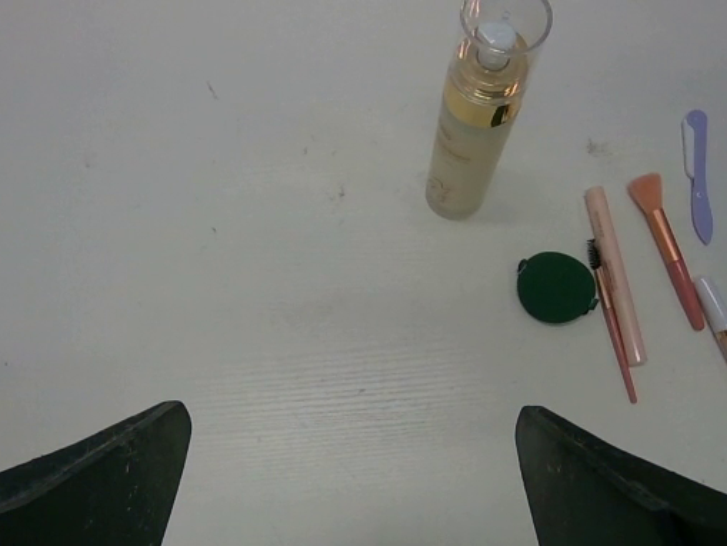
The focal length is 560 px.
<question>How far ahead of the fingertips is the bottle at (507, 32), measured along the gripper's pointing direction? In centimetres, please. Roughly is fine. Just the number.</question>
<answer>19</answer>
<question>How far left or right should I steer the arm to line up with the bottle at (507, 32)? In centimetres, please. Roughly is fine.</question>
<answer>right 7</answer>
